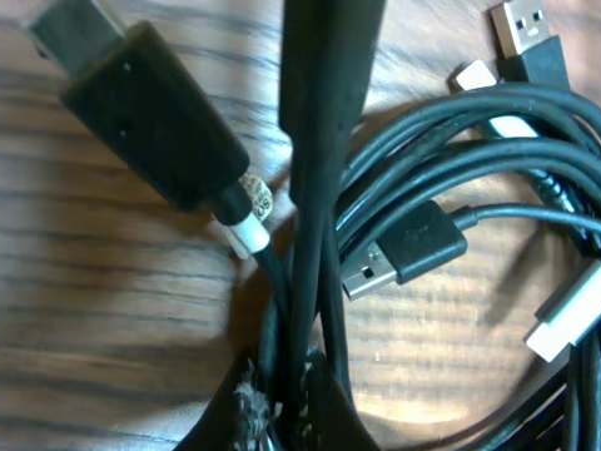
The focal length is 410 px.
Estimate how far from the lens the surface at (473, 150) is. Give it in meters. Around 0.098 meters.
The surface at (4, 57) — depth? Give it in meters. Around 0.074 meters.
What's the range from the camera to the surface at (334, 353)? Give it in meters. Around 0.093 meters.
